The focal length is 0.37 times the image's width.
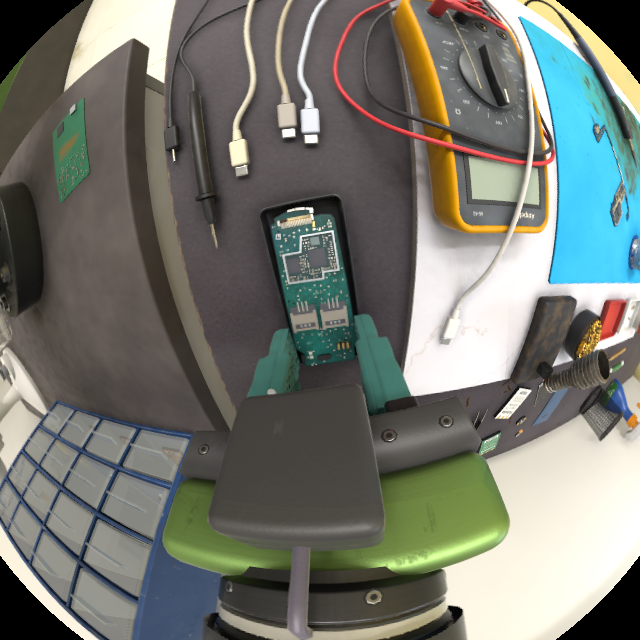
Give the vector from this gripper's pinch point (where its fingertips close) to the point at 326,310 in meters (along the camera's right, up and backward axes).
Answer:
(0.001, 0.019, 0.009)

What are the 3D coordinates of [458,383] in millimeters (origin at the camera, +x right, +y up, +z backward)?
(129, -59, -192)

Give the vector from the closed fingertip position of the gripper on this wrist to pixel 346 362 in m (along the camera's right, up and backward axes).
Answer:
(0.017, -0.021, -0.029)

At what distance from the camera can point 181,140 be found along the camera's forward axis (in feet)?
0.348

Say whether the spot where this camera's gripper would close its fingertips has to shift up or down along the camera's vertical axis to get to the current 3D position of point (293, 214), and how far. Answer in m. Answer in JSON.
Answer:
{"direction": "up", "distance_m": 0.074}

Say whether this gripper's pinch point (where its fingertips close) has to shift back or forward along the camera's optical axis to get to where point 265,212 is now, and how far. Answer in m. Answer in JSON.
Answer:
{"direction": "back", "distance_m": 0.027}

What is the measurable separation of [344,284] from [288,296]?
0.035m

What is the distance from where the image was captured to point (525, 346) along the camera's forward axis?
0.549 feet

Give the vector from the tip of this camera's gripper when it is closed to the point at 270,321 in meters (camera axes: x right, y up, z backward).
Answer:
(-0.039, 0.012, -0.012)

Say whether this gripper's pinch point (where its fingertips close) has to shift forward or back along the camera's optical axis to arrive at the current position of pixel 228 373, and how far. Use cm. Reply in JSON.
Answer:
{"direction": "forward", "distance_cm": 3.6}

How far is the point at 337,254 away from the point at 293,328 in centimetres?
5.4

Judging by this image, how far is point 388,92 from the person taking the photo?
0.094 meters

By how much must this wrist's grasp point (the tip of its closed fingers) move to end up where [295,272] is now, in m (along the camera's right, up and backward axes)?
(-0.018, 0.041, 0.017)

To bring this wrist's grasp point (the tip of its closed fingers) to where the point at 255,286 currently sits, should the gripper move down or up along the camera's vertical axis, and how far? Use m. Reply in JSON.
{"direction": "up", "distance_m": 0.036}

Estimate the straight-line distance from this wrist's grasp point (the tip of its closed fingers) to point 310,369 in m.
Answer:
0.044

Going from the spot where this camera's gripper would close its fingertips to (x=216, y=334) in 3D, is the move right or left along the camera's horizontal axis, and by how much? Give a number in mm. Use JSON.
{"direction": "left", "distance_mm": 84}

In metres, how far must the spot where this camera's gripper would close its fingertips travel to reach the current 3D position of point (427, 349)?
0.082

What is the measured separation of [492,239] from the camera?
130 mm

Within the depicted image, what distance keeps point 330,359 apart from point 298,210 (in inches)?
3.87

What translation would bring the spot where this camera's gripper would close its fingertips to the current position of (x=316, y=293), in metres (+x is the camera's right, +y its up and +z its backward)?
(-0.006, 0.029, 0.012)
